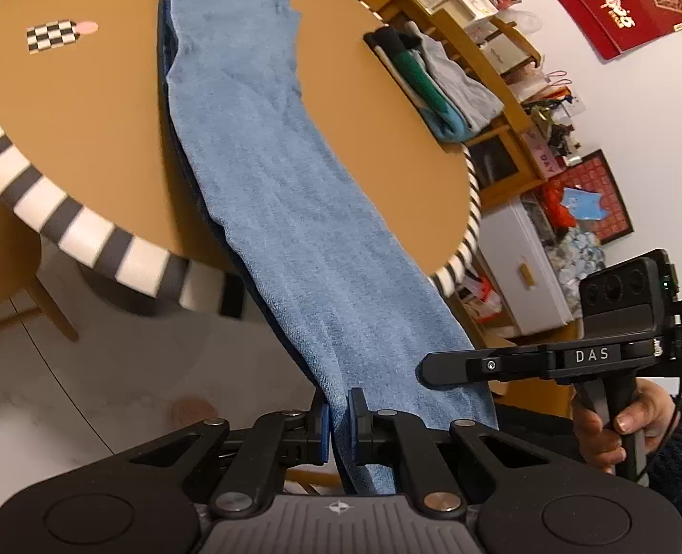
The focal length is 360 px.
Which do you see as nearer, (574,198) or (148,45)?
(148,45)

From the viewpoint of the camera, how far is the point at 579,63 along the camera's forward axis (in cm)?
101.3

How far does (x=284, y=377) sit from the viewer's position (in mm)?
1108

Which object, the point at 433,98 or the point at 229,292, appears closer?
the point at 229,292

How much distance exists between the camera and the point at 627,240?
1215 millimetres

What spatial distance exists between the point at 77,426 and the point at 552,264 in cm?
158.3

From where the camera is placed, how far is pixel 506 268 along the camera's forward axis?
4.044 ft

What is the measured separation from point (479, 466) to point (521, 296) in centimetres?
135.4

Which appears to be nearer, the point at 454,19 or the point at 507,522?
the point at 507,522

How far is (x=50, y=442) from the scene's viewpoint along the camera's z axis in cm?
59.4

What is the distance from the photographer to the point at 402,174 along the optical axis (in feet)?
1.617

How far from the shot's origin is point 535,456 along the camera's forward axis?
0.070 meters

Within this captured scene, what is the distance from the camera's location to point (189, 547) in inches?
1.64

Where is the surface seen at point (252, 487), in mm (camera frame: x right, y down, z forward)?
(-18, 41, 61)

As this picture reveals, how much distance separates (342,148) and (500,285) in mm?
1068

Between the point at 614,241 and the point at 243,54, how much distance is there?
63.62 inches

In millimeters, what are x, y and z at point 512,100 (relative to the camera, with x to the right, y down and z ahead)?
(520, -554, 914)

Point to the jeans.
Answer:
[279,171]

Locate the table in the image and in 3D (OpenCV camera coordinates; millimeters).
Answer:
(98, 248), at (-164, -24, 203)
